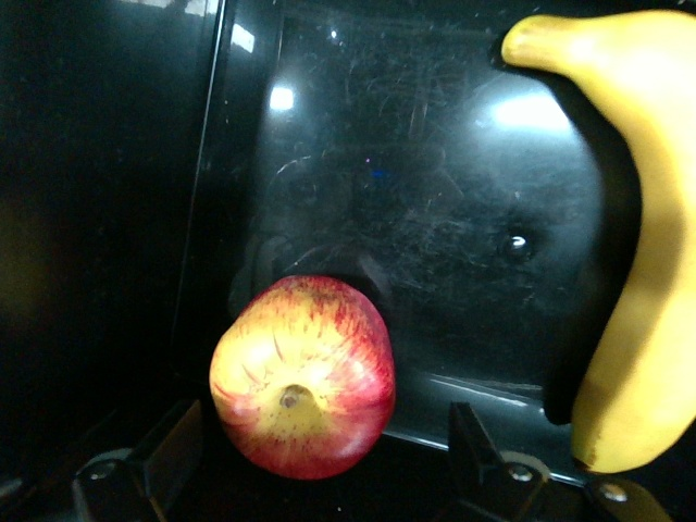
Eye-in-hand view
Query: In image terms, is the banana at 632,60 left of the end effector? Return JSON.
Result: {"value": false}
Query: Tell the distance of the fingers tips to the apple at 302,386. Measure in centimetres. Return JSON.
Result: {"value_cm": 3.1}
